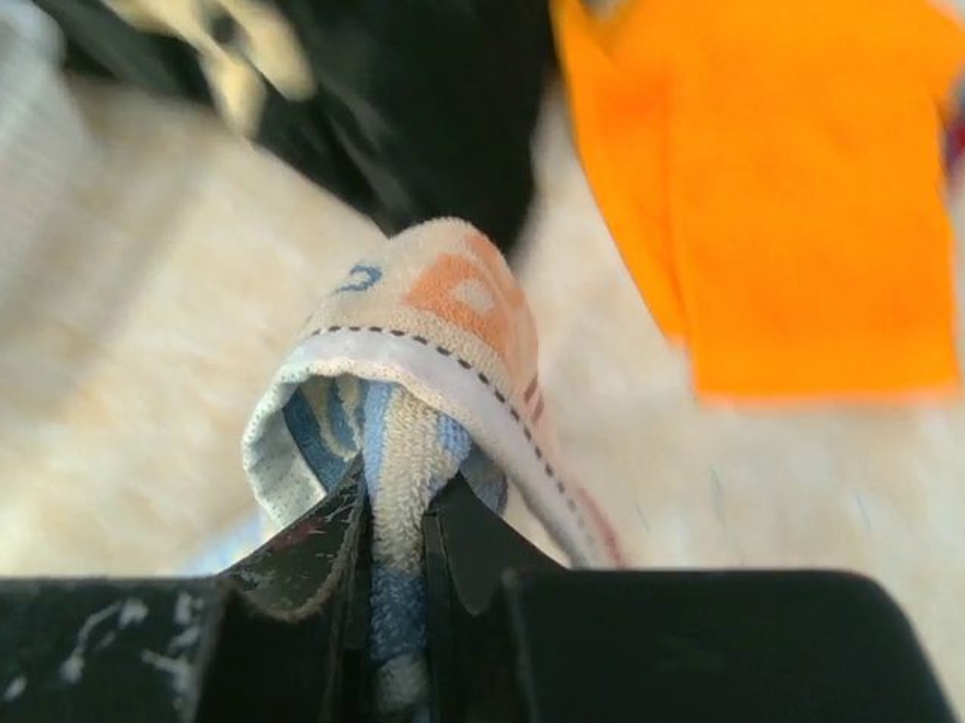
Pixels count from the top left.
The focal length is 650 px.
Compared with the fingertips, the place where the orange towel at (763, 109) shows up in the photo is higher.
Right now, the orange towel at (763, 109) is 313 mm from the gripper tips.
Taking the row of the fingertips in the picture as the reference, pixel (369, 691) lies below it.
